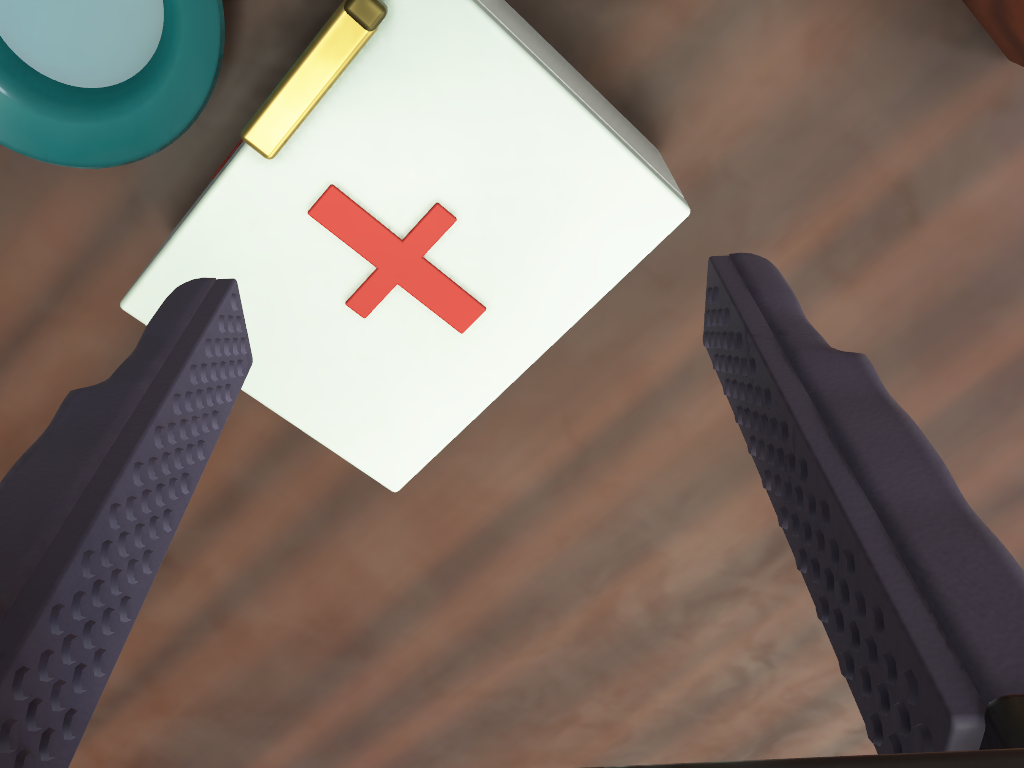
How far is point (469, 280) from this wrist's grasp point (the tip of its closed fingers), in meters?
0.12

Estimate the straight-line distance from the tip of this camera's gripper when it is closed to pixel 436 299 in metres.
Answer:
0.12

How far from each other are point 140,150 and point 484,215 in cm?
11.8

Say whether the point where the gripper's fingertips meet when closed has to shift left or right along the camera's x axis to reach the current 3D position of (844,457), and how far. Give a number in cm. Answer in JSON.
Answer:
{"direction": "right", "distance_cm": 4.5}

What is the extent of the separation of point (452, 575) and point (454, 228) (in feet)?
0.66

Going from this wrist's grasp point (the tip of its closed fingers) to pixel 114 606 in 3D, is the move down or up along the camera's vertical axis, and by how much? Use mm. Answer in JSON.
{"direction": "down", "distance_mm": 39}

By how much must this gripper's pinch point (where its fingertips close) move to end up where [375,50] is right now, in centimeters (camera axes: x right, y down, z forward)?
(-3.0, -7.6, 8.6)

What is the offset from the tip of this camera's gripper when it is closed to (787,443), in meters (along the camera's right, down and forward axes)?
(0.041, 0.021, -0.047)

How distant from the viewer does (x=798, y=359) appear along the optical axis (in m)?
0.13

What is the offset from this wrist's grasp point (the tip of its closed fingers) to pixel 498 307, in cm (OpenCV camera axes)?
(0.2, -1.1, 12.7)

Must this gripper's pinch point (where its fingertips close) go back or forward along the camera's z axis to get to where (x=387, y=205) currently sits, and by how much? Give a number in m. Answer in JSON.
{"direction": "forward", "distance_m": 0.109}

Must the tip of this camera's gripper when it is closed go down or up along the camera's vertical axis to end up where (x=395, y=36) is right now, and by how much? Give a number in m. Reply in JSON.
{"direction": "up", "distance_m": 0.079}

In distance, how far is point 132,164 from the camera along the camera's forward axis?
328 millimetres

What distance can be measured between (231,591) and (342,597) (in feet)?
0.16

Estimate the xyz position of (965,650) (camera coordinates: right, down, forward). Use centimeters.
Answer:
(3.9, 2.3, 8.2)

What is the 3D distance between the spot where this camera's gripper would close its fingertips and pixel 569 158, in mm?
117

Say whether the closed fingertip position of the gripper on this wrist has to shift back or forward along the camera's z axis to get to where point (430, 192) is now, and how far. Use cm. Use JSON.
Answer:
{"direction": "forward", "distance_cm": 10.7}

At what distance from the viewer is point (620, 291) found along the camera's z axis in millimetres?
359

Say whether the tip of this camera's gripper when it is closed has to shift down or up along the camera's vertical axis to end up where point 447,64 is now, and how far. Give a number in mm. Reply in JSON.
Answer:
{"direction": "up", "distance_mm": 73}

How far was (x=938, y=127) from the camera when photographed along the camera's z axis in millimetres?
330
